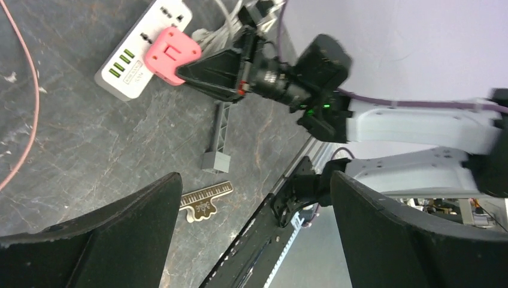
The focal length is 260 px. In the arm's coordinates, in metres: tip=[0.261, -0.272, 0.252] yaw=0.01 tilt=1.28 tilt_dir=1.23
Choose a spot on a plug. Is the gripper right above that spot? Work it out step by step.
Plug: pixel (175, 50)
Going straight down, the gripper lands at: (104, 194)
Offset right in the picture ≈ 0.045 m
Offset up in the picture ≈ 0.189 m
Picture right, in the arm's axes = (cos(yaw), sin(yaw)) = (cos(0.01), sin(0.01)) = (1.000, 0.010)
Picture up, in the arm's axes = (-sin(yaw), cos(yaw)) = (-0.010, 1.000)
Move = offset right × picture right + offset up × picture up = 0.045 × (1.000, 0.010) + 0.189 × (-0.010, 1.000) = (0.043, 0.189) m
Goal = tip + move = (0.261, -0.272) + (0.043, 0.189) = (0.304, -0.083) m
Distance to move = √(0.043² + 0.189²) = 0.194 m
Lined up (within 0.02 m)? 0.194 ≥ 0.02, so no
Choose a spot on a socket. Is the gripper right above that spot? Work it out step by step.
Socket: pixel (124, 75)
Going straight down, the gripper lands at: (104, 194)
Offset right in the picture ≈ -0.006 m (measured parallel to the ground, though from here the point appears right of the landing spot)
Offset up in the picture ≈ 0.142 m
Picture right, in the arm's axes = (cos(yaw), sin(yaw)) = (cos(0.01), sin(0.01)) = (1.000, 0.010)
Picture up, in the arm's axes = (-sin(yaw), cos(yaw)) = (-0.010, 1.000)
Move = offset right × picture right + offset up × picture up = -0.006 × (1.000, 0.010) + 0.142 × (-0.010, 1.000) = (-0.007, 0.142) m
Goal = tip + move = (0.261, -0.272) + (-0.007, 0.142) = (0.254, -0.130) m
Distance to move = √((-0.007)² + 0.142²) = 0.142 m
Lined up (within 0.02 m)? 0.142 ≥ 0.02, so no
